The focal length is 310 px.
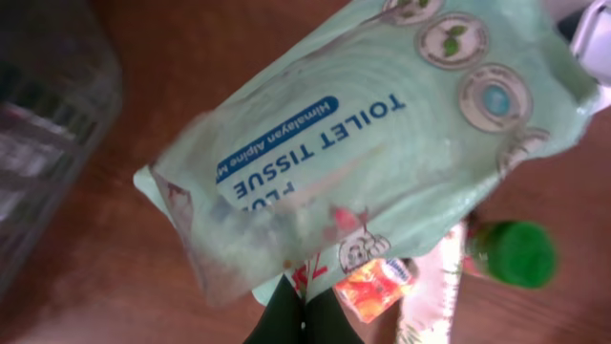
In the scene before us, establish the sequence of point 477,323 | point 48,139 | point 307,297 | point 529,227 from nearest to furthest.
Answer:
point 307,297
point 48,139
point 529,227
point 477,323

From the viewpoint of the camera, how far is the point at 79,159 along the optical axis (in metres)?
0.32

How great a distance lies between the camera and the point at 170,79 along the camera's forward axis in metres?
0.36

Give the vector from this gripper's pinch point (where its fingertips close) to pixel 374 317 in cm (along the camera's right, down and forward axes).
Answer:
(7.4, 12.3, 23.9)

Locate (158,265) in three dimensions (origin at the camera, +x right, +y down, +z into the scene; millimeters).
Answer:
(-157, 98, 326)

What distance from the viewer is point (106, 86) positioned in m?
0.31

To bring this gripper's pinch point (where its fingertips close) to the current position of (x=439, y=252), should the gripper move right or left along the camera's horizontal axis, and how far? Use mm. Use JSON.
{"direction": "right", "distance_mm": 148}

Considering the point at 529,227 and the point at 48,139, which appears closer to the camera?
the point at 48,139

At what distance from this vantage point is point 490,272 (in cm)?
31.9

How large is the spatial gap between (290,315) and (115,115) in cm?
35.3

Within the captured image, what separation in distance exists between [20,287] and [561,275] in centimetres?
63.7

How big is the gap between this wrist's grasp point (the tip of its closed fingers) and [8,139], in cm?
28.7

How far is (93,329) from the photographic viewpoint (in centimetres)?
30.5

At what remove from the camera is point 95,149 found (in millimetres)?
331

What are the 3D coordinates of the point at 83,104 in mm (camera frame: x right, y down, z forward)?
(-211, -64, 290)

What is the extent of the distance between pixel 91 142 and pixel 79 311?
0.17 meters

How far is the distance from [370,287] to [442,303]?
0.08 m

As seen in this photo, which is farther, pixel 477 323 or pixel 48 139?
pixel 477 323

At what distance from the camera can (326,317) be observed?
6.5cm

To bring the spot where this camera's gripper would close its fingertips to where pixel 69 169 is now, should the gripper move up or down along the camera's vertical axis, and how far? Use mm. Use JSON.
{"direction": "up", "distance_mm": 37}

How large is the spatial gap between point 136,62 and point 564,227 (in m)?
0.60

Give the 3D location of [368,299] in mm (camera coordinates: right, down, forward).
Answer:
(67, 138, 337)

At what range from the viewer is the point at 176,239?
33.3cm

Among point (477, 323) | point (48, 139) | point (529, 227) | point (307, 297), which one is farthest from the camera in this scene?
point (477, 323)

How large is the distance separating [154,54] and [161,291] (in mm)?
268

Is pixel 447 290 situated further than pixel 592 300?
No

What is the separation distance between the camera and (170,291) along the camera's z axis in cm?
32.4
